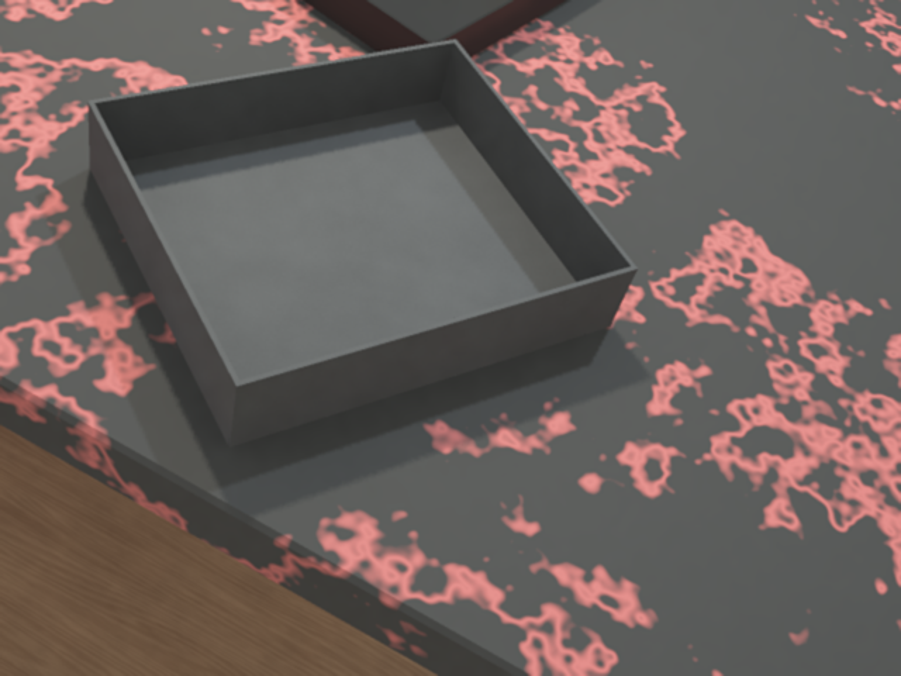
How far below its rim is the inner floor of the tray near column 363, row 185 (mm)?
33
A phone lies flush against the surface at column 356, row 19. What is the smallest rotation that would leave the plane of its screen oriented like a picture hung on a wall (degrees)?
0
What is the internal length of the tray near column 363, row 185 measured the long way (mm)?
161
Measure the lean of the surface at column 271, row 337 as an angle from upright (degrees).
90
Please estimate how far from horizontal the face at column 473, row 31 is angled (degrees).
89
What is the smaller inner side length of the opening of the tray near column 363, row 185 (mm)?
142
